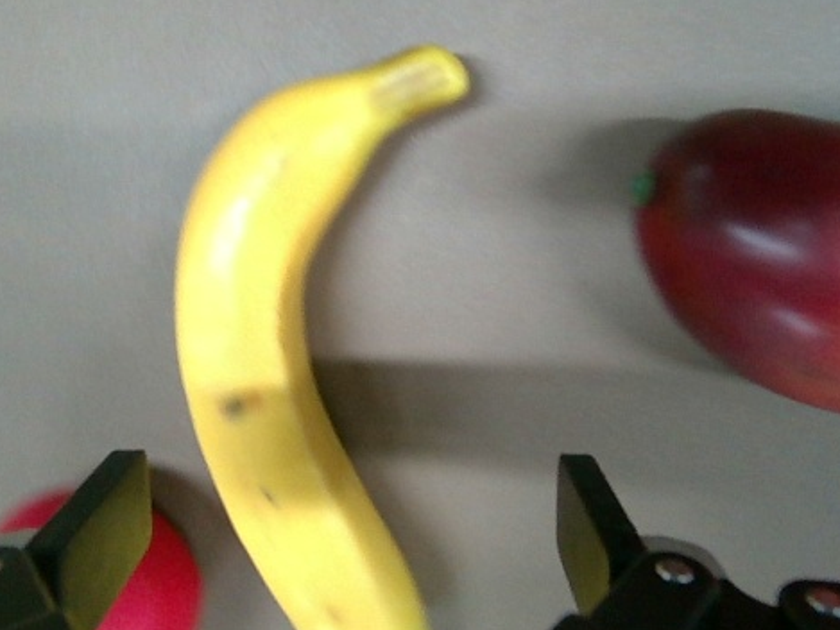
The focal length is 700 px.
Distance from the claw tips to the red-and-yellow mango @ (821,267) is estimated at 11.3cm.
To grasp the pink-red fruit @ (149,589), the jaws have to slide left.
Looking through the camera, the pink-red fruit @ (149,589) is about 20.1cm away.
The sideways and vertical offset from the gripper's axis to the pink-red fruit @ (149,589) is 6.2cm left and 4.6cm down.
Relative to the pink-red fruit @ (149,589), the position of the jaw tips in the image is higher.
